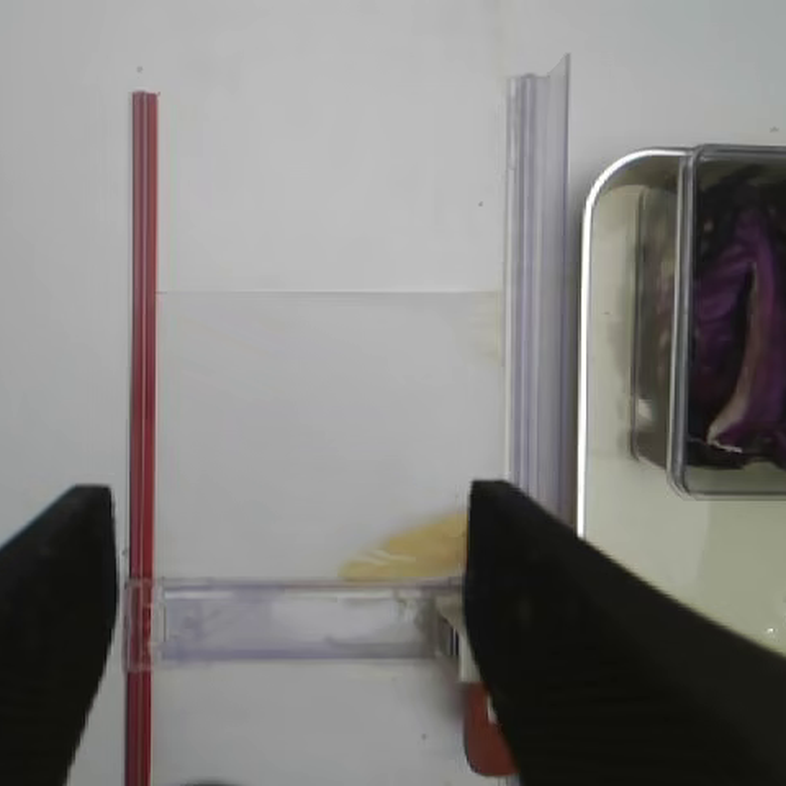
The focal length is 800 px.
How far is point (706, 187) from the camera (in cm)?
32.3
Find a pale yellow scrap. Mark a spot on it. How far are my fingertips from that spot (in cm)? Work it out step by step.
Where the fingertips would meet: at (293, 540), depth ≈ 12.1 cm
Pale yellow scrap: at (416, 549), depth ≈ 35.3 cm
Ahead = object depth − fingertip depth = 35.3 − 12.1 = 23.2 cm
Right of the fingertips ≈ 5.6 cm
Down from the fingertips ≈ 5.7 cm
Total distance = √(ahead² + right² + down²) = √(23.2² + 5.6² + 5.7²) = 24.5 cm
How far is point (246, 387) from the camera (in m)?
0.350
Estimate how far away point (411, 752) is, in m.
0.356
